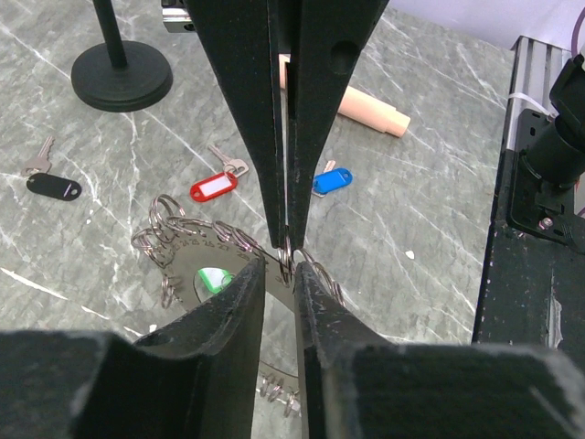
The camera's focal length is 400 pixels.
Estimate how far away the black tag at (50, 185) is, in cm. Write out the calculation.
Physical span ≈ 5.2 cm
Edges: (27, 180), (80, 193)
Span in pixels = √((80 - 27)² + (193 - 180)²) = 55 px
Depth = focal length · physical span / span in pixels = 400 · 5.2 / 55 = 37.8 cm
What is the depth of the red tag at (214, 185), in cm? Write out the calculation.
Physical span ≈ 4.8 cm
Edges: (191, 196), (235, 177)
Span in pixels = √((235 - 191)² + (196 - 177)²) = 48 px
Depth = focal length · physical span / span in pixels = 400 · 4.8 / 48 = 40.0 cm
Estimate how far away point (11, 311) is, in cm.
31.2
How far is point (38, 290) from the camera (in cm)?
32.3
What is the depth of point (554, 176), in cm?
43.4
